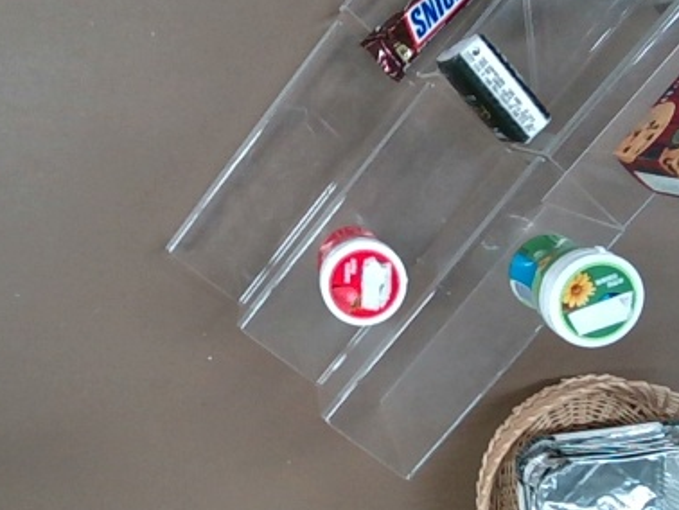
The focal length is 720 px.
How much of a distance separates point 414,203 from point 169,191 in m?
0.198

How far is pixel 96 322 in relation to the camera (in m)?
0.587

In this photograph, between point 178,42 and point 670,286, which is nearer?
point 178,42

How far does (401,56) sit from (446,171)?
124 mm

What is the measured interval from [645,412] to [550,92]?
27.9cm

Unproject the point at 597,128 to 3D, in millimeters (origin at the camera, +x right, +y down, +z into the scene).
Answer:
(186, -91, 523)

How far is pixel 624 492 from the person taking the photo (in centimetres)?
59.6

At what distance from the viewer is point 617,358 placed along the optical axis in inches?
24.48

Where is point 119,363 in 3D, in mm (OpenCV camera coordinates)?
(-185, 92, 595)

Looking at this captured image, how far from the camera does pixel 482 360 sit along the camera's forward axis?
525mm

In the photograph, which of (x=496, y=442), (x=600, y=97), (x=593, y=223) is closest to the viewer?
(x=593, y=223)

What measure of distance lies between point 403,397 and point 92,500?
0.289 meters

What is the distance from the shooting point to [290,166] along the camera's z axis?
0.575 meters

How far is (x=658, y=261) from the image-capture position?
1.994 ft

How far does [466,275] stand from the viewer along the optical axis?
1.884 feet

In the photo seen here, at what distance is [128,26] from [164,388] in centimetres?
29.3

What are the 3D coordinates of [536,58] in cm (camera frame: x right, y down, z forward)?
(15.4, -15.4, 57.0)

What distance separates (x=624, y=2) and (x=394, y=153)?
0.208 m

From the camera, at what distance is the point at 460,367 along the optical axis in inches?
20.92

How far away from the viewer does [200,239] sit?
0.580 meters

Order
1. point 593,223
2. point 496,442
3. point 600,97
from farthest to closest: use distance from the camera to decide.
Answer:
point 496,442 > point 600,97 > point 593,223

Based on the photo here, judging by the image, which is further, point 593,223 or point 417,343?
point 417,343
